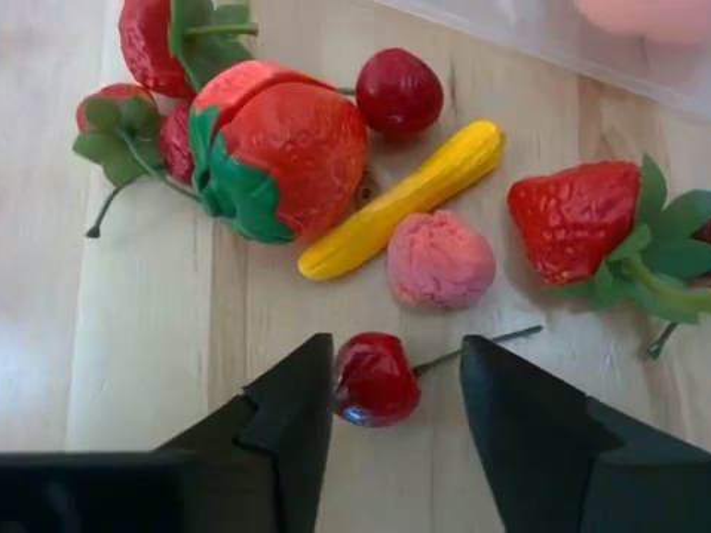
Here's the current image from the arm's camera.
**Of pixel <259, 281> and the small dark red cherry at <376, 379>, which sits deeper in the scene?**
pixel <259, 281>

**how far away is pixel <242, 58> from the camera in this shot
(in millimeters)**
143

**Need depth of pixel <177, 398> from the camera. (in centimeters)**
13.7

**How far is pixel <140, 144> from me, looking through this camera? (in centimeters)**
14.2

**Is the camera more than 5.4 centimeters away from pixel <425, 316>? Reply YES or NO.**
YES.

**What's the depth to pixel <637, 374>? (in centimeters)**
12.0

